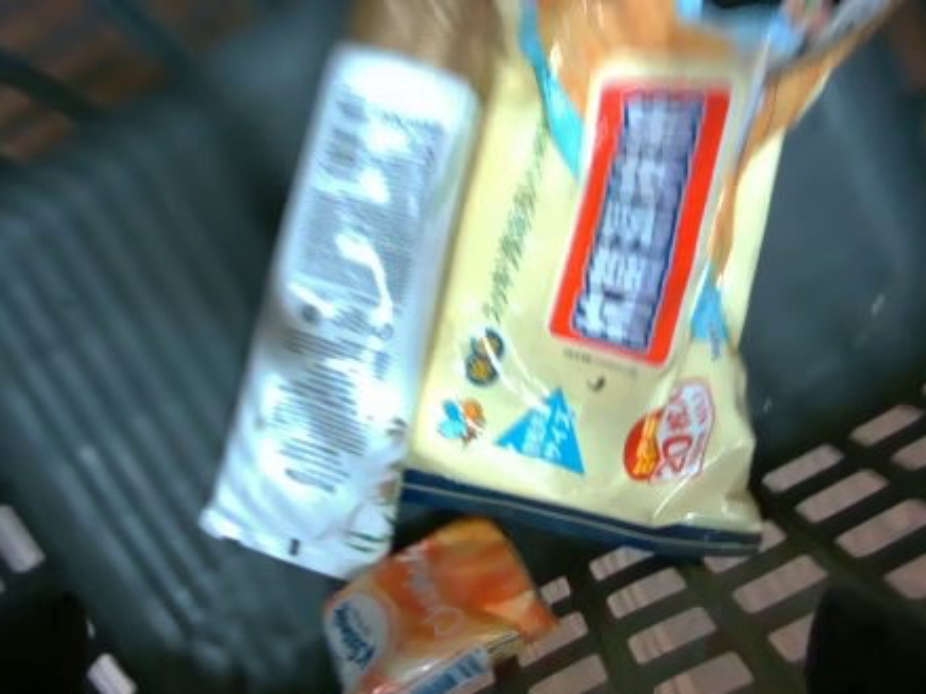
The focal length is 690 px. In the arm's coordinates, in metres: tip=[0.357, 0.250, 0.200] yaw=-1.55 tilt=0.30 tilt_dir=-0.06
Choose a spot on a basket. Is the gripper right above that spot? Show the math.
Basket: pixel (41, 389)
Spot straight below the gripper: (424, 402)
Error right in the picture ≈ -0.153 m
Error up in the picture ≈ 0.000 m
Picture right, in the arm's axes = (cos(yaw), sin(yaw)) = (cos(-1.55), sin(-1.55)) = (0.021, -1.000)
Picture up, in the arm's axes = (-sin(yaw), cos(yaw)) = (1.000, 0.021)
Move = error right × picture right + error up × picture up = -0.153 × (0.021, -1.000) + 0.000 × (1.000, 0.021) = (-0.003, 0.153) m
New position = tip + move = (0.357, 0.250) + (-0.003, 0.153) = (0.354, 0.403) m
Length of the move = √((-0.003)² + 0.153²) = 0.153 m
Lined up (within 0.02 m)? 0.153 ≥ 0.02, so no
